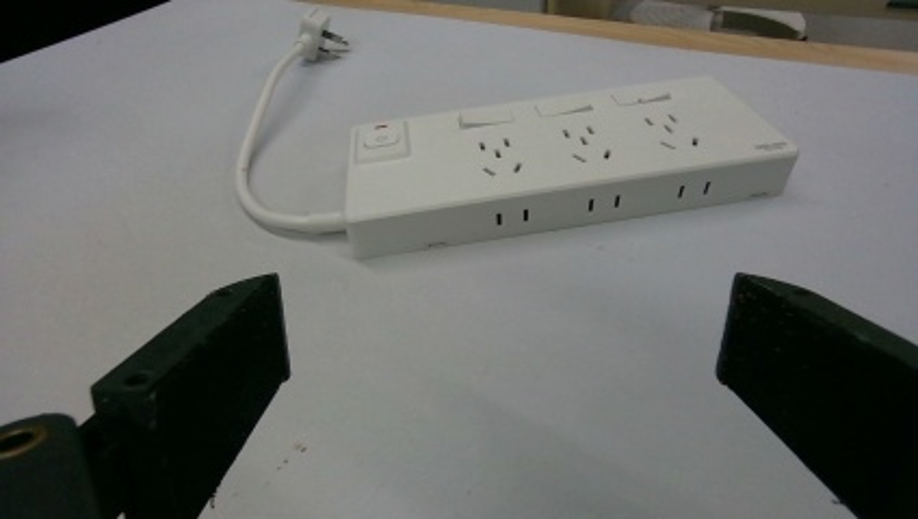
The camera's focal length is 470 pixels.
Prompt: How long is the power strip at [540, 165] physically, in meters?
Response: 0.21 m

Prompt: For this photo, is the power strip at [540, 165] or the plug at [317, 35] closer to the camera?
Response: the power strip

